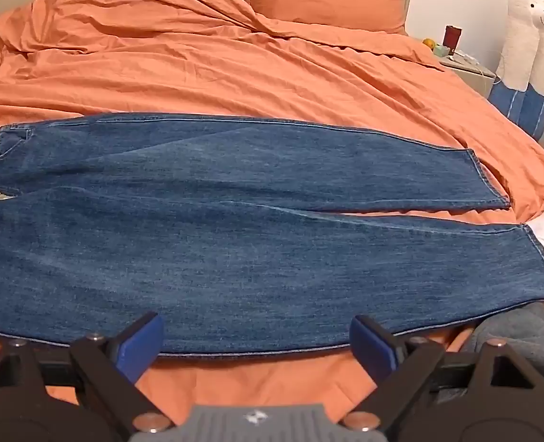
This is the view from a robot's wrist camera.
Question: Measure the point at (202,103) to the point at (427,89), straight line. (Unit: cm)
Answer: 61.2 cm

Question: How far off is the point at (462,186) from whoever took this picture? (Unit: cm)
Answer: 56.1 cm

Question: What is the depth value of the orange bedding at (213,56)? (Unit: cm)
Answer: 82.8 cm

